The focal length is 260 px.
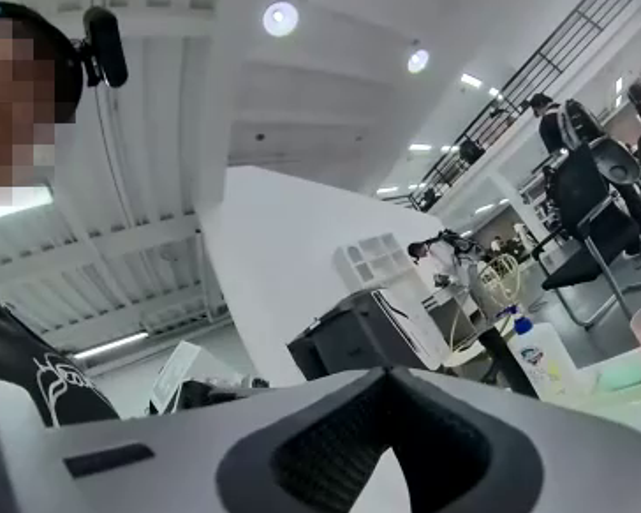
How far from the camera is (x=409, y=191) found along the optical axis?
735.2 centimetres

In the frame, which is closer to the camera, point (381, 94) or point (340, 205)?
point (340, 205)

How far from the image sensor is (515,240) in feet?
18.24

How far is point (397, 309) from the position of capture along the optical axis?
6.344 ft

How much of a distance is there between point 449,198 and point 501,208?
1.55 m

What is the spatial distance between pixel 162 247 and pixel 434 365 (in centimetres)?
286.6

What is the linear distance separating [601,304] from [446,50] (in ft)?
20.48

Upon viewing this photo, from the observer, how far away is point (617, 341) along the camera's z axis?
771 mm

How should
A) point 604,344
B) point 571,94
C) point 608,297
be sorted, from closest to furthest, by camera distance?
point 604,344
point 608,297
point 571,94

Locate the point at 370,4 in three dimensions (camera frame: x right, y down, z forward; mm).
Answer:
(623, -4532, 3605)

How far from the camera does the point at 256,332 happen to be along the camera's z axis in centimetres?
200.8

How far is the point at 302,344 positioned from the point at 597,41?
655.5cm

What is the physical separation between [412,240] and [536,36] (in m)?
5.12

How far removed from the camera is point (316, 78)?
4835mm

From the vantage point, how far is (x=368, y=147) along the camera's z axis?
6.96 metres

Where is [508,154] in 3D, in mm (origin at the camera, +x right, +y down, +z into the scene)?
(3776, -2125, 4327)

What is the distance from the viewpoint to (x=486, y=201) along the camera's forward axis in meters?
5.66

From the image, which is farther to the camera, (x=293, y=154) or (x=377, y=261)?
(x=293, y=154)

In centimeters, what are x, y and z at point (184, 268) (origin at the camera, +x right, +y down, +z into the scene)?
(-172.4, 16.5, 336.3)

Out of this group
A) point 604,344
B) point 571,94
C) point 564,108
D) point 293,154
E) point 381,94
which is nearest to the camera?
point 604,344

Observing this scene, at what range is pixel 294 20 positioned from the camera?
121.49 inches

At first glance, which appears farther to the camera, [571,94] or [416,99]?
[416,99]

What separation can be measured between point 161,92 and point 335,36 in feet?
13.78
